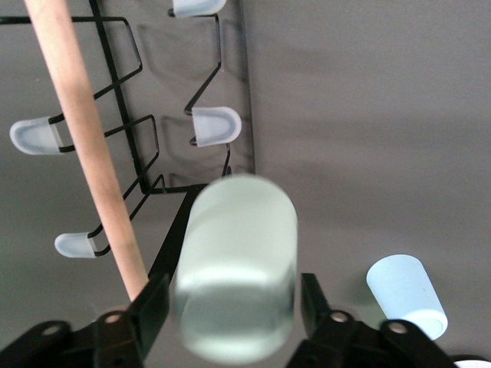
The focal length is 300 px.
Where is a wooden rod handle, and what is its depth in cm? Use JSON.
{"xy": [50, 14], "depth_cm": 11.5}
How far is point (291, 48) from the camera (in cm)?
27.4
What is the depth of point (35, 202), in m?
0.36
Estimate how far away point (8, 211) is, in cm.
36.6
